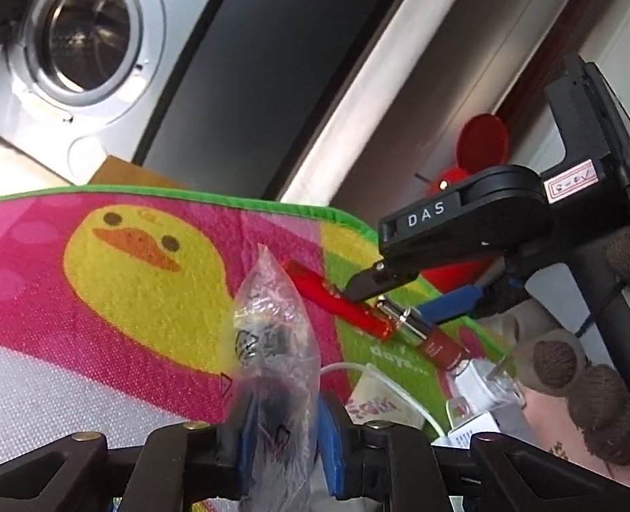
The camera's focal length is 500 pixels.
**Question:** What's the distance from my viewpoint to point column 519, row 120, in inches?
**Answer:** It's about 65.6 in away.

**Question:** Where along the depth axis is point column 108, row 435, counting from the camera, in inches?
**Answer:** I'd say 6.0 in.

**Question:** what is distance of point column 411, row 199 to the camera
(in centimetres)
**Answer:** Somewhere near 140.4 cm.

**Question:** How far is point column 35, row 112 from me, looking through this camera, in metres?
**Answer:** Looks like 1.181 m.

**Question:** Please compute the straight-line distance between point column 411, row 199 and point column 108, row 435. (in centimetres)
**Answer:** Just about 131.7 cm.

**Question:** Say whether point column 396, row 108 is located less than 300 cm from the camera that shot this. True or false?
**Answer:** true

